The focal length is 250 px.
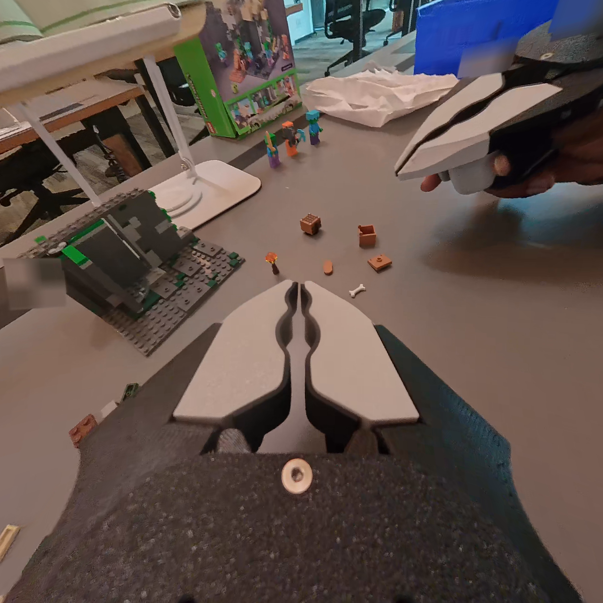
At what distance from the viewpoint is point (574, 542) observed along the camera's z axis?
4.52 inches

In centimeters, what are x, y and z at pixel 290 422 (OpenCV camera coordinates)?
(-0.7, 7.9, 16.6)

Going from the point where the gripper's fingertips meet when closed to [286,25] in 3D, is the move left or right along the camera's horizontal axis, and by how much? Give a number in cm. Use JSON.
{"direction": "left", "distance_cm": 2.5}

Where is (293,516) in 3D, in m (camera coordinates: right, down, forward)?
(-0.001, 0.037, 0.044)

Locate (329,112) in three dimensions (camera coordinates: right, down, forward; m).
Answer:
(0.051, -0.340, 0.456)

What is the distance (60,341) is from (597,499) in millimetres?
397

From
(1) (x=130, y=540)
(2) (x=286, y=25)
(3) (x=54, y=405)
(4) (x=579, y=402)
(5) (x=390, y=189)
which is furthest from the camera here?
(2) (x=286, y=25)

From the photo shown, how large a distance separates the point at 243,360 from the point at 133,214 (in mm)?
235

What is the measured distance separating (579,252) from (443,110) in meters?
0.16

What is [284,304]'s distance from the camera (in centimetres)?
10.5

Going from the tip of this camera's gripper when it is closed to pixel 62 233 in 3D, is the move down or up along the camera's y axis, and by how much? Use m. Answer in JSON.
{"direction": "up", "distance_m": 0.046}

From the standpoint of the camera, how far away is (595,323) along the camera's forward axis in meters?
0.17

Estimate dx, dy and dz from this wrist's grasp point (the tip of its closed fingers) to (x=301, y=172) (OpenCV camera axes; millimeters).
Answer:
(1, -179, 224)

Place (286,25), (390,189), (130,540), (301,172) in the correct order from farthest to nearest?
(286,25) > (301,172) > (390,189) > (130,540)

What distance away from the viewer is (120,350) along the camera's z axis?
0.22 meters

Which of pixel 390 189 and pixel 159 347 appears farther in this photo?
pixel 390 189

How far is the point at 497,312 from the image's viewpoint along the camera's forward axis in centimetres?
18.8

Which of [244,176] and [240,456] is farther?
[244,176]

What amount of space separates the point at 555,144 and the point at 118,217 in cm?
34.5

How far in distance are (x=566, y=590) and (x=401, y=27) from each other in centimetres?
529.8

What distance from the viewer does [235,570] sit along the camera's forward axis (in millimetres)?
38

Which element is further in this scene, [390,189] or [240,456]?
[390,189]

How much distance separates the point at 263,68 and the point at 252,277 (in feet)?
1.48

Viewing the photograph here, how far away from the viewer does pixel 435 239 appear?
243 mm

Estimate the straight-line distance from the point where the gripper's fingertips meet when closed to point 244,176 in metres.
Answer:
0.30

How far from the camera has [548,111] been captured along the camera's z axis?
14.5 cm

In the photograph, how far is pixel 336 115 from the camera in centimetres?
45.1
